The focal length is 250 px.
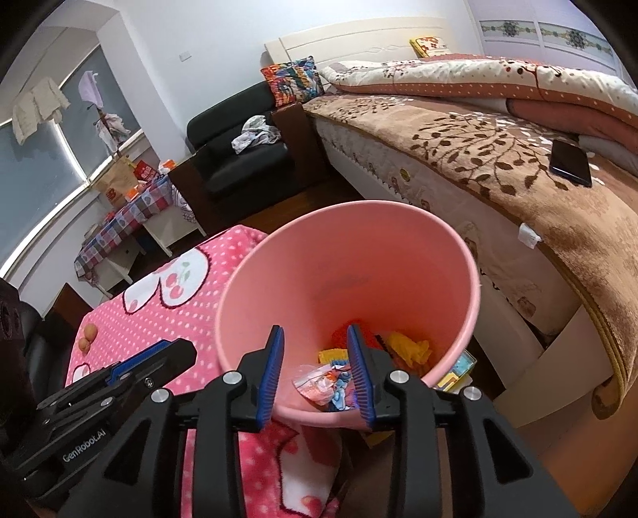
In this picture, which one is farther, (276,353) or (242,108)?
(242,108)

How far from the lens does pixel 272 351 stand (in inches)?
3.99

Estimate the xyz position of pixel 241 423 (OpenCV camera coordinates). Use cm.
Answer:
(-2.4, 4.8, 6.4)

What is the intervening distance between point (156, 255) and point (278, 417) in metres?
2.156

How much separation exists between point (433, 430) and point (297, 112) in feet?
4.795

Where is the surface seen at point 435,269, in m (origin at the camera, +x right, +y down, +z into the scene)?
(0.116, -0.001, 0.223)

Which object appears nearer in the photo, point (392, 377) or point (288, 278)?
point (392, 377)

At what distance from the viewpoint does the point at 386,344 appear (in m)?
0.356

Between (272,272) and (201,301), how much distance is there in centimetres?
10.5

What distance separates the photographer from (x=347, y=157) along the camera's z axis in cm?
97.6

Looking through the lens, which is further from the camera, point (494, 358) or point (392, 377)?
point (494, 358)

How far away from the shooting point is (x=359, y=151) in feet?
2.568

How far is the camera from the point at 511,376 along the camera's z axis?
34.3 centimetres

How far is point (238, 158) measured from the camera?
4.490ft

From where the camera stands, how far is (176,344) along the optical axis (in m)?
0.121

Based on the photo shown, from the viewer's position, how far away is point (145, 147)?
158.6 cm

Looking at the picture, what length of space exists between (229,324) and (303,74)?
6.062 ft

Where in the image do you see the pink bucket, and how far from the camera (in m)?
[398, 254], 0.266 m
